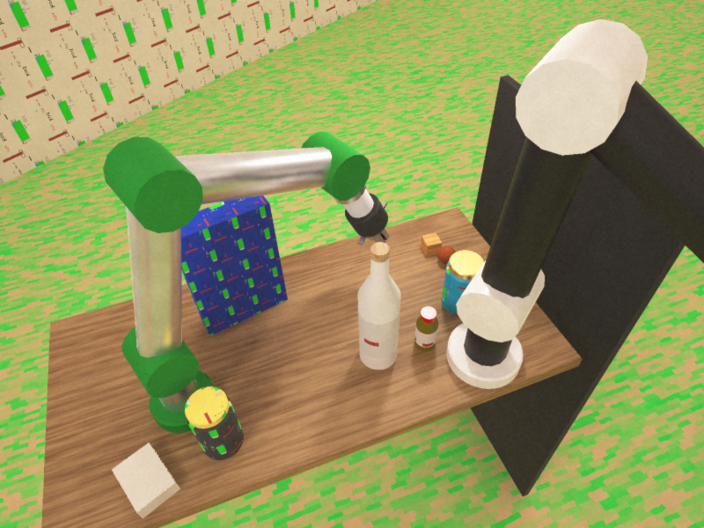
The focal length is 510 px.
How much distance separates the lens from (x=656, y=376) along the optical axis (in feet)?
6.21

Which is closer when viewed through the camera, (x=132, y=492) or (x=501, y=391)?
(x=132, y=492)

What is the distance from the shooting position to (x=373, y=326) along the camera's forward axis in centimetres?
90.4

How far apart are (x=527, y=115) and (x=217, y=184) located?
0.41 metres

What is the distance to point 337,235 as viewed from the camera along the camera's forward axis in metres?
2.47

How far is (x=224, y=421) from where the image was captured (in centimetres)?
81.4

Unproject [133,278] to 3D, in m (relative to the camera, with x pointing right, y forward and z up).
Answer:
(-0.312, 0.724, -0.021)

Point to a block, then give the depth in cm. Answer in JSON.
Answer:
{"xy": [430, 244], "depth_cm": 119.0}

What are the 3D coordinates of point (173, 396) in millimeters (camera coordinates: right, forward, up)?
(-308, 877, -229)

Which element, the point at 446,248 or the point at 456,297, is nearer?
the point at 456,297

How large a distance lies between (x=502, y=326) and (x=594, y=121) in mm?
387

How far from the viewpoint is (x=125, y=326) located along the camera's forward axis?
109.7cm

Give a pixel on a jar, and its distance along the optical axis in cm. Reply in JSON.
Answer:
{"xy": [214, 422], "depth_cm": 79.7}

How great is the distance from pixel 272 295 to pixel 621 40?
0.78 meters

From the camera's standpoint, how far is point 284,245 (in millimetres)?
2427

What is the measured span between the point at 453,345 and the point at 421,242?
0.32m

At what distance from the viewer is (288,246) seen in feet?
7.95

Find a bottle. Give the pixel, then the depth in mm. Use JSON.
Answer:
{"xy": [378, 312], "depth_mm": 872}

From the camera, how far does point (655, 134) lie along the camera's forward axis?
21.45 inches

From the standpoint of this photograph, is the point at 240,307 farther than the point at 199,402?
Yes

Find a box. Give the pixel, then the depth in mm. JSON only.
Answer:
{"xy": [145, 480], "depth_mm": 838}
